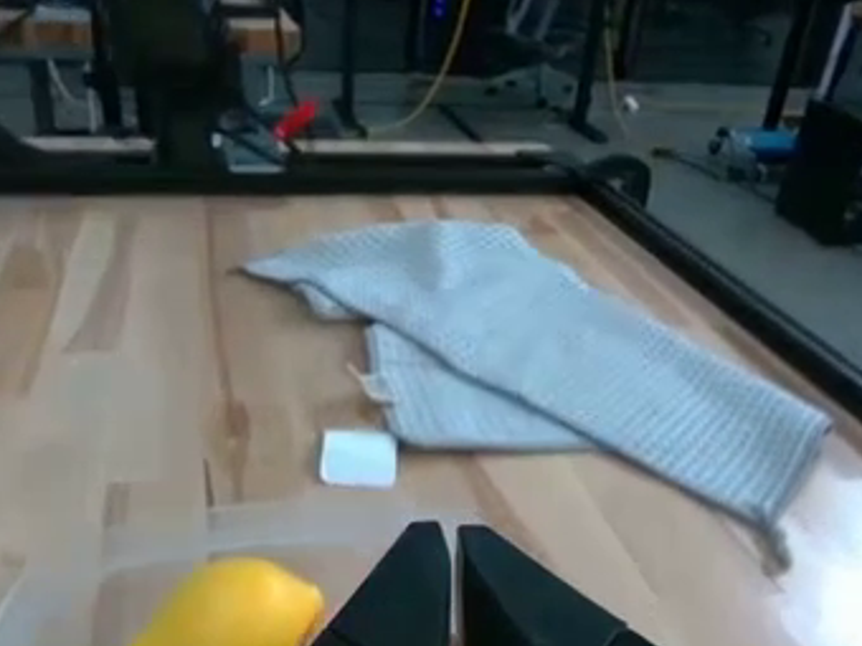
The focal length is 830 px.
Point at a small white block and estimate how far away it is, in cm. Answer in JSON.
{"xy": [358, 449], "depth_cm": 40.6}
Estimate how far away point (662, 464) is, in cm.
41.1
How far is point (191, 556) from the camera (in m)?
0.338
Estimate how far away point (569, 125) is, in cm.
453.2
